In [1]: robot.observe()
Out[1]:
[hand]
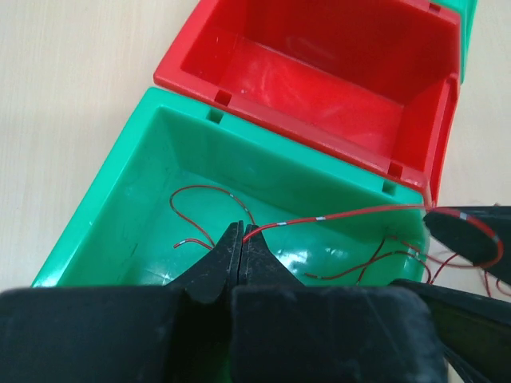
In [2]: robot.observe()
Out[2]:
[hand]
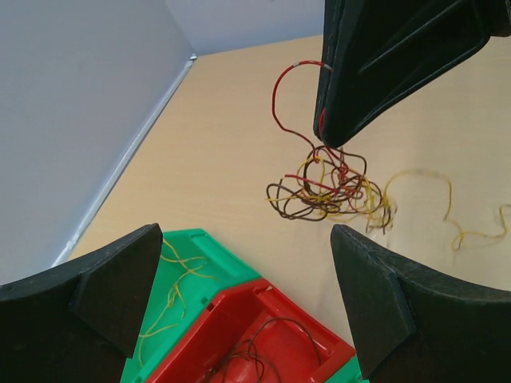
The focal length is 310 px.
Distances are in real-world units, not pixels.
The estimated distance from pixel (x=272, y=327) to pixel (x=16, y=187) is 18 inches.
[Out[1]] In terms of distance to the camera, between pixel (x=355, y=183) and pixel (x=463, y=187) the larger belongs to pixel (x=463, y=187).
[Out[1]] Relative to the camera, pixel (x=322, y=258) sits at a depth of 8 inches.
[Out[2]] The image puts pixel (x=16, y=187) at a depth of 19 inches.
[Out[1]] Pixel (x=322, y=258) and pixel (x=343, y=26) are 6 inches apart.
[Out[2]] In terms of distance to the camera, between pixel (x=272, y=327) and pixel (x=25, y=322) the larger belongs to pixel (x=272, y=327).
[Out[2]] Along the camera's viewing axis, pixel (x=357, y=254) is 4 inches out.
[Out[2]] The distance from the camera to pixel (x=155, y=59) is 28 inches.
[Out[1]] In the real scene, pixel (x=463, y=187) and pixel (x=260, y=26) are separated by 8 inches, point to point.
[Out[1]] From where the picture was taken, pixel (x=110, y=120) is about 9 inches away.
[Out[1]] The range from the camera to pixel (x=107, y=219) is 5 inches.
